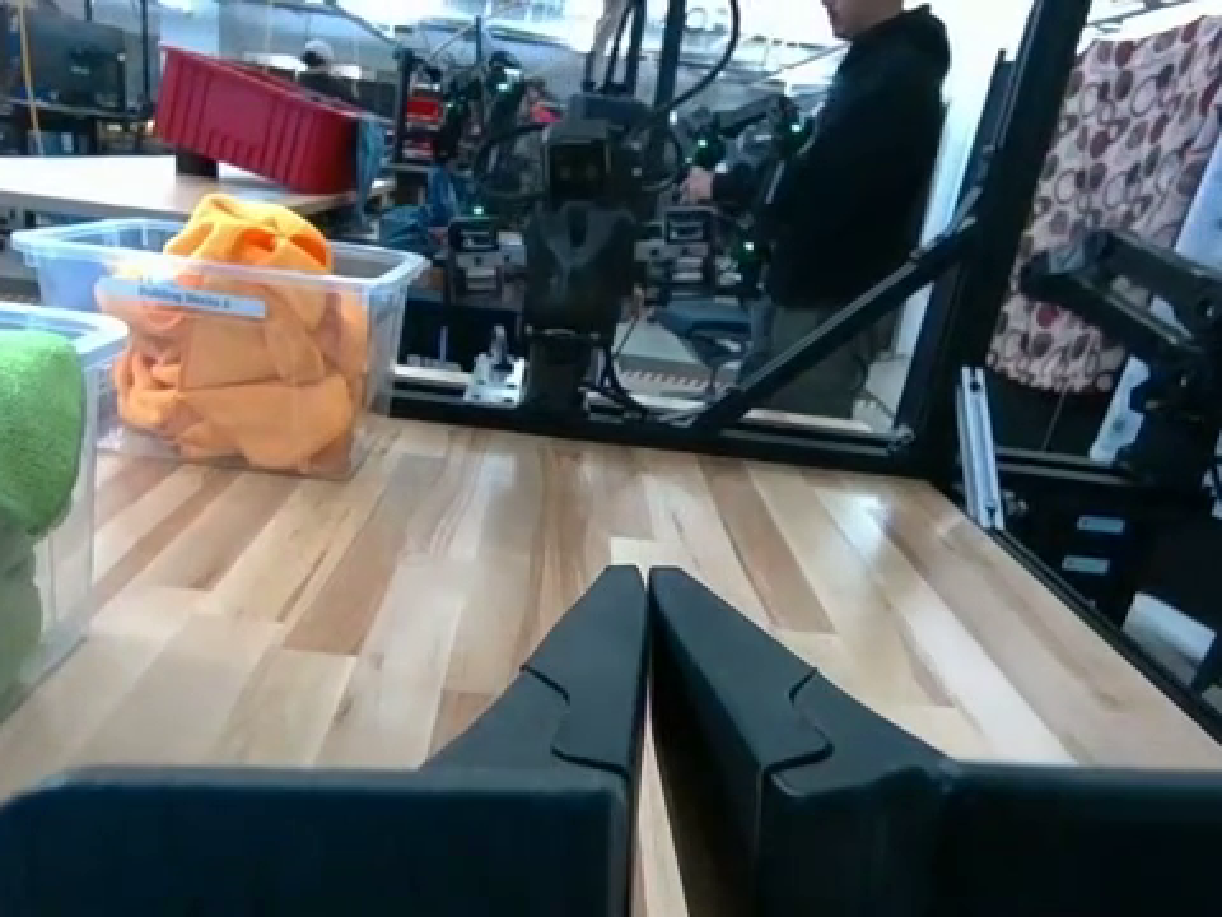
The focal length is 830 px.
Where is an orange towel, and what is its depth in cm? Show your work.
Location: (240, 385)
Endpoints: (217, 460), (250, 205)
Apparent size = √((250 - 217)² + (460 - 205)²) = 257 px
Physical size ≈ 18.3 cm
Depth = focal length · physical size / apparent size = 830 · 18.3 / 257 = 59.1 cm
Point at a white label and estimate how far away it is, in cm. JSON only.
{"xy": [245, 306], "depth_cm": 54.7}
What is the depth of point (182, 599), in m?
0.434
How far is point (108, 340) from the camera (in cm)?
34.0
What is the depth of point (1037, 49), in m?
0.665
